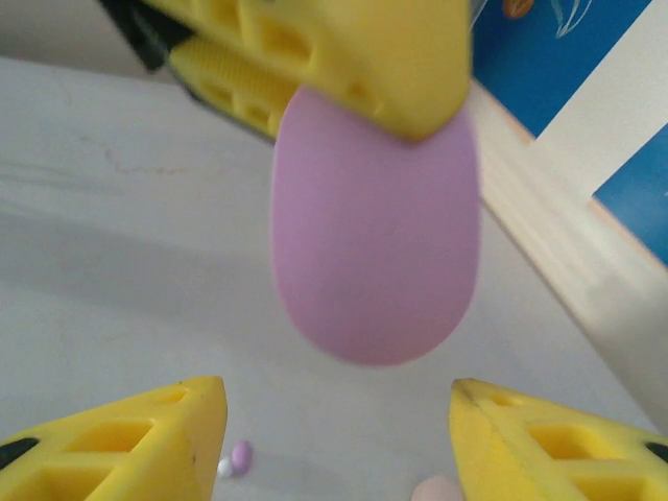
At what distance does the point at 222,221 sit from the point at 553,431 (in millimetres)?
416

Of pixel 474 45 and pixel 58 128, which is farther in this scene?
pixel 474 45

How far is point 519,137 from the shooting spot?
654 mm

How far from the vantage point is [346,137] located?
0.07 metres

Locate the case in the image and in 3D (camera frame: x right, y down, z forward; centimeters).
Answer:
(376, 230), at (0.8, -0.4, 7.4)

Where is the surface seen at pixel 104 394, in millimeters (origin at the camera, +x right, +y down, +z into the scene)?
(-165, 104, 295)

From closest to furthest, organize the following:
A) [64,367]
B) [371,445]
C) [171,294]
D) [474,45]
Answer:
[64,367], [371,445], [171,294], [474,45]

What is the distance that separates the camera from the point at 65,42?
0.56 meters

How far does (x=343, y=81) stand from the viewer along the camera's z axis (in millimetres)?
68

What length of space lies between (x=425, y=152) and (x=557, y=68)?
658 millimetres

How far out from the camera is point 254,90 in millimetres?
93

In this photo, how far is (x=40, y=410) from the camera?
10.78 inches

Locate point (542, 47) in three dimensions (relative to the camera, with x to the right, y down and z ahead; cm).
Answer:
(31.9, -30.8, 61.6)

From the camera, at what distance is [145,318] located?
1.129 feet

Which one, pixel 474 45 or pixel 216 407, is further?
pixel 474 45

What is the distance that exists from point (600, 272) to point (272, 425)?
0.48m

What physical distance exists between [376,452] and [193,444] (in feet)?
0.99

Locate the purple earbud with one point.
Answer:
[241, 455]

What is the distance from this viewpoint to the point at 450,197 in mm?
77
